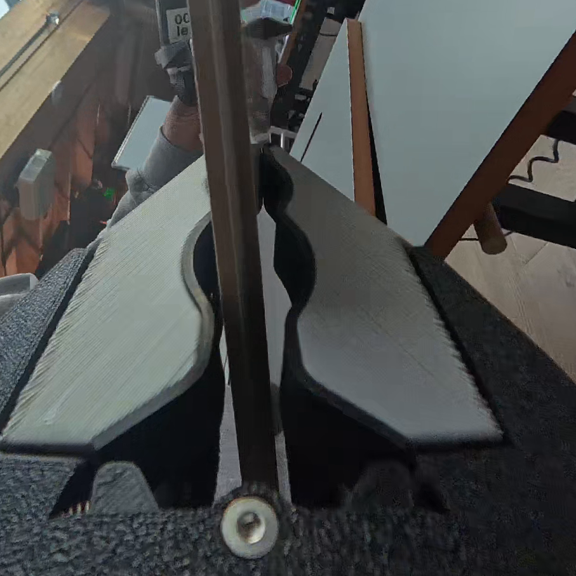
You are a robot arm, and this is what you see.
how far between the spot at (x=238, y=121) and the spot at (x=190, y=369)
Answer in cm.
4.0
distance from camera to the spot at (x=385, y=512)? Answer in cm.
6.1
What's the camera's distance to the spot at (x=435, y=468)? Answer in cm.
6.8
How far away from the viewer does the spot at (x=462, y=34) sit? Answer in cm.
55.7
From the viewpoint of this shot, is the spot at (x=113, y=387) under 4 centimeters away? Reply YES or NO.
NO
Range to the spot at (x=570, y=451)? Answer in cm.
7.0
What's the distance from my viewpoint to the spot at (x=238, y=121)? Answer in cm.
8.1
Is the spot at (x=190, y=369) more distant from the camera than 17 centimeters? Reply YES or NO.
NO
